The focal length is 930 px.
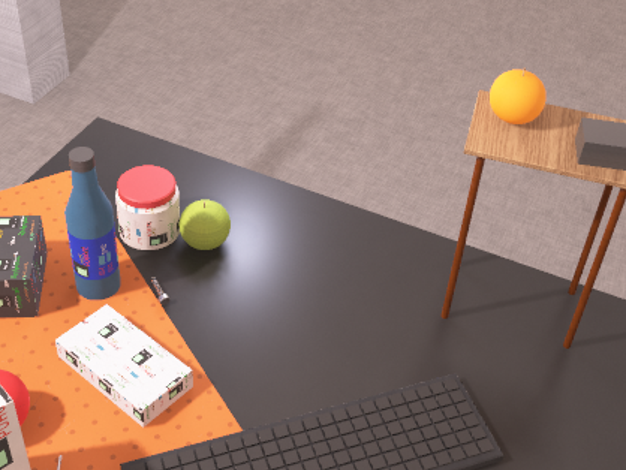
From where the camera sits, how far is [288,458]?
1097 millimetres

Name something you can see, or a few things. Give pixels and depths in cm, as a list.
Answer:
- box (125, 364): 116.2 cm
- jar (147, 207): 129.7 cm
- bottle (90, 231): 119.2 cm

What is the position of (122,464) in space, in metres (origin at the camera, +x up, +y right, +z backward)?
(-0.263, -0.218, -1.084)

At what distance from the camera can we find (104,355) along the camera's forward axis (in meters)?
1.171

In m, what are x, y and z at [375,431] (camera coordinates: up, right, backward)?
(-0.238, 0.075, -1.131)

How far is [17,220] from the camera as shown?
4.193 feet

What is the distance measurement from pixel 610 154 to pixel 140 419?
638 mm

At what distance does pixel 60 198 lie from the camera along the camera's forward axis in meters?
1.425

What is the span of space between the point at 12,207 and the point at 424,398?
0.679m

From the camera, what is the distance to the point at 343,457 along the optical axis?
1103mm

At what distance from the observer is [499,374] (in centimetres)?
122.7

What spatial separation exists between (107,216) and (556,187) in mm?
1930

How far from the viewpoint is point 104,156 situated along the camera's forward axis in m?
1.505

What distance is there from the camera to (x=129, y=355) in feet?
3.848
